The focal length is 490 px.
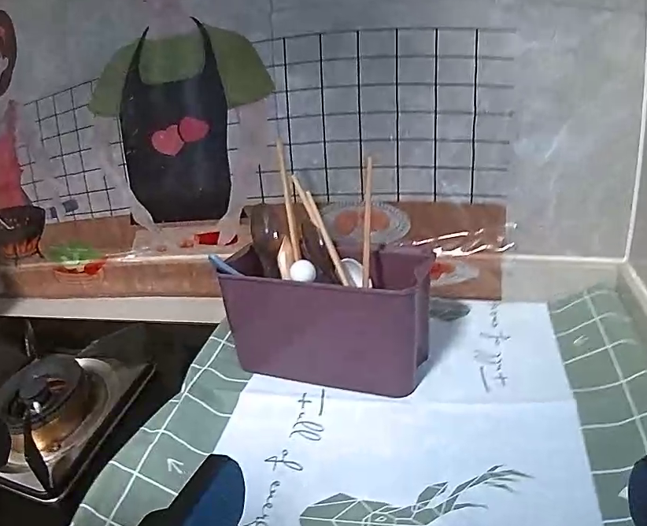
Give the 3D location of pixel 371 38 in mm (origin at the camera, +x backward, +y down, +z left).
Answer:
(-471, -237, -39)

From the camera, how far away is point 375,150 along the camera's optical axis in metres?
0.518

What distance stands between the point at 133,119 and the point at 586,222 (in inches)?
22.35

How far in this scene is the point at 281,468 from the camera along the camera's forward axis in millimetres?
347

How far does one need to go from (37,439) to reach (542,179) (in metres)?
0.574

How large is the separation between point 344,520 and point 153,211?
0.476m

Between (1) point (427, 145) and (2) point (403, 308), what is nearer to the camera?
(2) point (403, 308)

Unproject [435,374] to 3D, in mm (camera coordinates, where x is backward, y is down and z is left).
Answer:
(-426, 102, -101)

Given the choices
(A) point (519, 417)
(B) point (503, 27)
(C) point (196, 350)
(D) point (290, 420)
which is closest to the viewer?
(A) point (519, 417)

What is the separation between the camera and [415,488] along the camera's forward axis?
30.8 centimetres

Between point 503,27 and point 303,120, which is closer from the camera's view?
point 503,27

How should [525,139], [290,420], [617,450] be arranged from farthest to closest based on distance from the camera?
[525,139], [290,420], [617,450]

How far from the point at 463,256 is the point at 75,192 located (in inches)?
21.71

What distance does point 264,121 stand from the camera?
53.8 cm

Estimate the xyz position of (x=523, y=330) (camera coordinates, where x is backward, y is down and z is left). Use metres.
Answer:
(-0.474, 0.069, -0.209)

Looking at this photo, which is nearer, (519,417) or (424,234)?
(519,417)

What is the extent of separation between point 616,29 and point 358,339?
1.333 ft

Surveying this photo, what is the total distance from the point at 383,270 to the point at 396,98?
0.188 m

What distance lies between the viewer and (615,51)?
0.401m

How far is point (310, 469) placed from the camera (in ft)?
1.121

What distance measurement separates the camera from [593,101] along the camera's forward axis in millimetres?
429

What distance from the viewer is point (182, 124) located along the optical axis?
56.6 cm

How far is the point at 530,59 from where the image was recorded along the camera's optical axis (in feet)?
1.420
